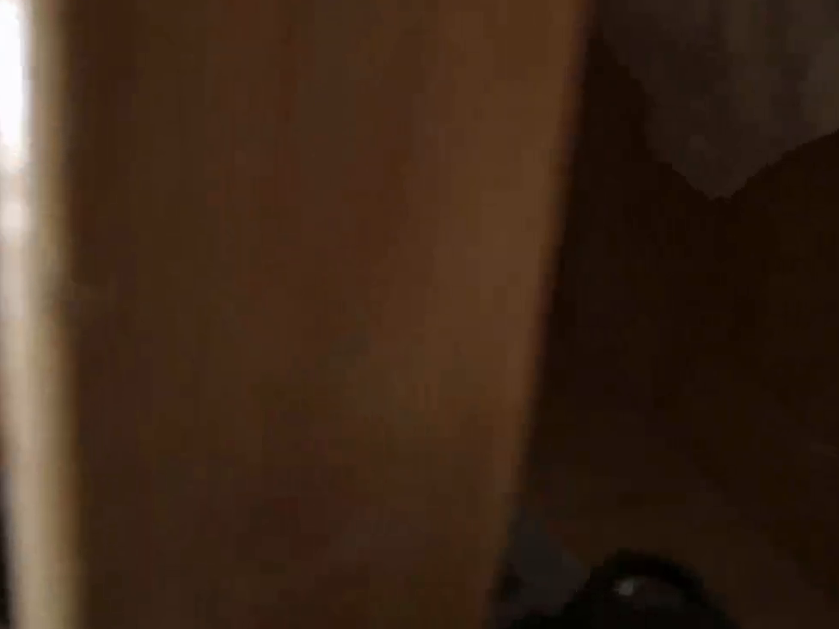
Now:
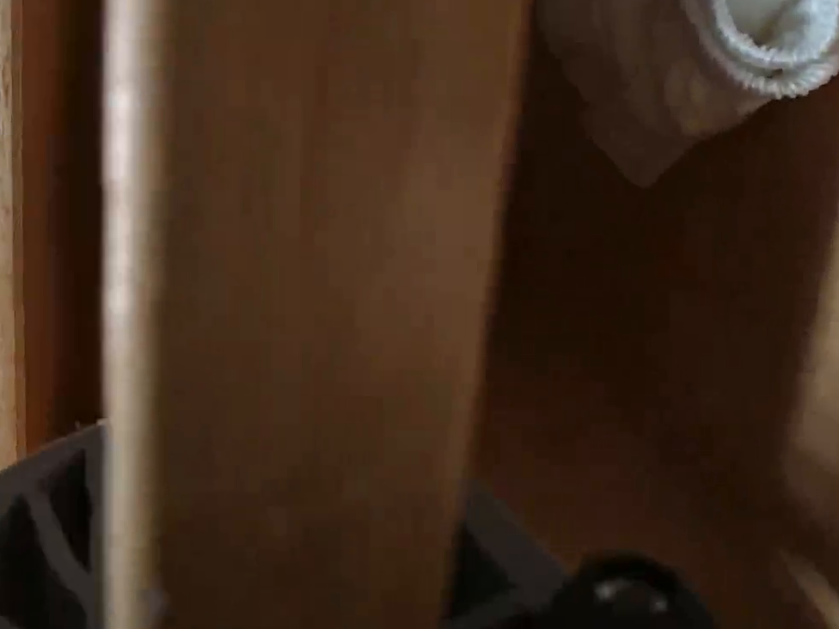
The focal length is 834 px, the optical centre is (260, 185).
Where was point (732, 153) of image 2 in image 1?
out of view
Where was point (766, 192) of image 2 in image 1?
out of view
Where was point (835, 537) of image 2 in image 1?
out of view
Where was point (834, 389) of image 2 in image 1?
out of view
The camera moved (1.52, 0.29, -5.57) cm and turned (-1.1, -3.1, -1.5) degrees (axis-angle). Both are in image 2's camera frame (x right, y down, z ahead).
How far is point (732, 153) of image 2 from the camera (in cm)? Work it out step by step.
Match in image 1: out of view, so can't triangulate
Estimated depth ≈ 24.4 cm
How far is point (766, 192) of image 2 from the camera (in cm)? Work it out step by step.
Match in image 1: out of view, so can't triangulate
Estimated depth ≈ 22.6 cm
